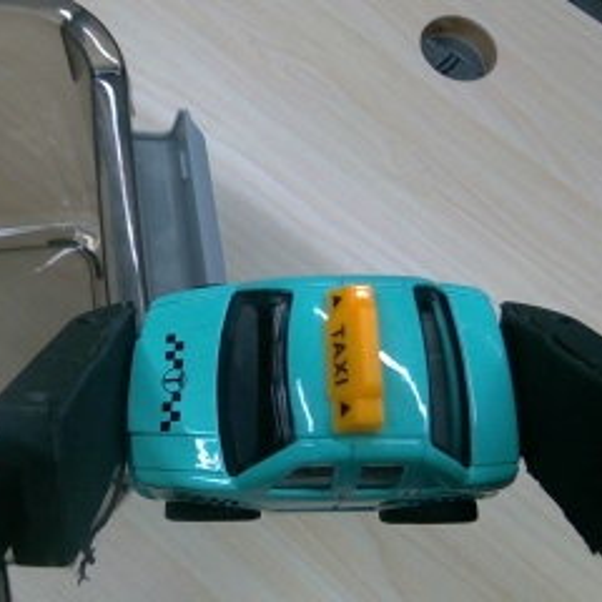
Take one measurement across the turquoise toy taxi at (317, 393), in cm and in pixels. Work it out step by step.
Physical span: about 5.4 cm
Endpoints: (129, 393), (512, 393)
Span in pixels = 512 - 129 = 383 px
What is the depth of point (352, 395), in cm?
6.7
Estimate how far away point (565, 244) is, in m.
0.309
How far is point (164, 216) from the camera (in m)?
0.181
